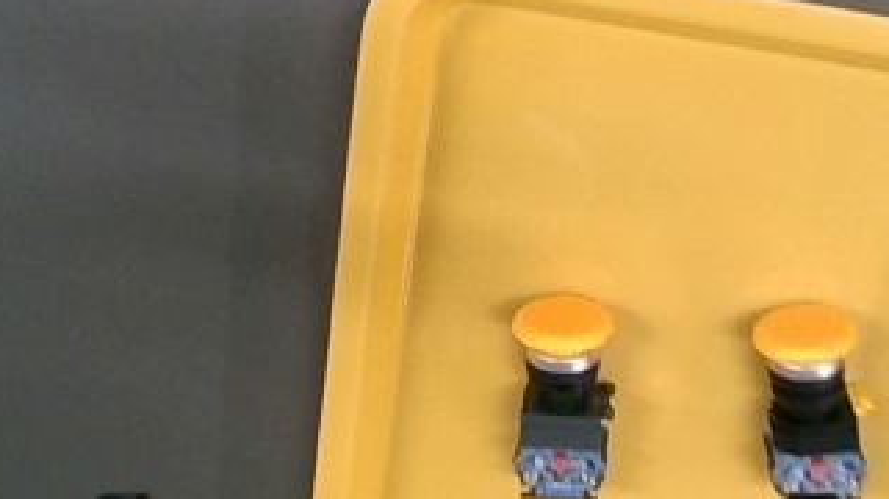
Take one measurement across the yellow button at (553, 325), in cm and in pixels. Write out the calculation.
True size ≈ 3.8 cm
Edges: (513, 325), (610, 325)
Apparent size = 610 - 513 = 97 px
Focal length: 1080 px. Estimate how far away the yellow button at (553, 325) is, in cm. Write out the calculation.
Distance = focal length × true size / apparent size = 1080 × 3.8 / 97 = 42.3 cm
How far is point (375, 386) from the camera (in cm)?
44.5
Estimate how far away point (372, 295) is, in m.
0.424
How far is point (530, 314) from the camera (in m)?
0.426
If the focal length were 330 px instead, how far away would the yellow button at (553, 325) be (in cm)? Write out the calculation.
Distance = focal length × true size / apparent size = 330 × 3.8 / 97 = 12.9 cm
